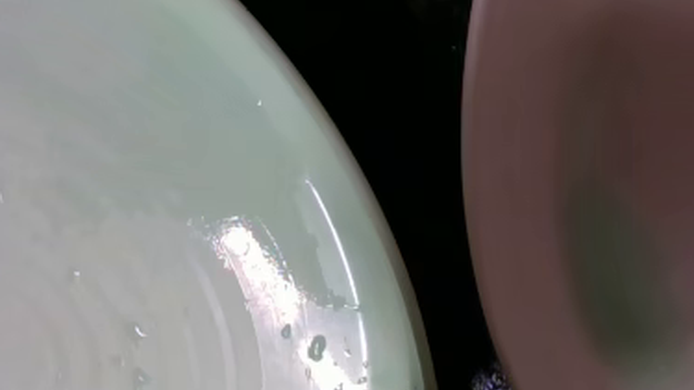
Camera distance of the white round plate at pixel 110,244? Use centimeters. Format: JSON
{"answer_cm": 11.1}
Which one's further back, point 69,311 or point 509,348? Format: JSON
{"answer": "point 69,311"}
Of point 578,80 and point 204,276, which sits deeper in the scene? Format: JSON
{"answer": "point 204,276"}
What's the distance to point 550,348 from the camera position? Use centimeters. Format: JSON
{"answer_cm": 7.9}
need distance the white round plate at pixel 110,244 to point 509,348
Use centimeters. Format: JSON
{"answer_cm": 7.2}
